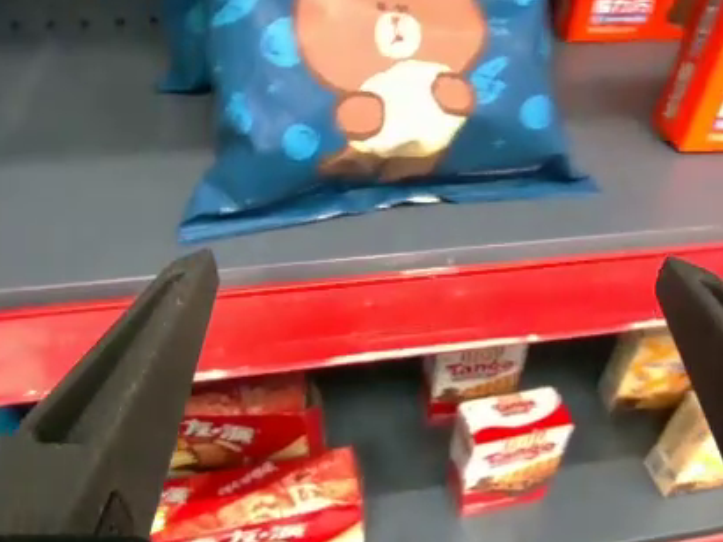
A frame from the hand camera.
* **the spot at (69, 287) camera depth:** 26 centimeters.
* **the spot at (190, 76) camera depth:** 39 centimeters.
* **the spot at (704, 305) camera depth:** 10 centimeters.
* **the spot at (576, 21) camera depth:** 47 centimeters.
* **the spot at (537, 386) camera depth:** 70 centimeters.
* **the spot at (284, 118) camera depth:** 26 centimeters.
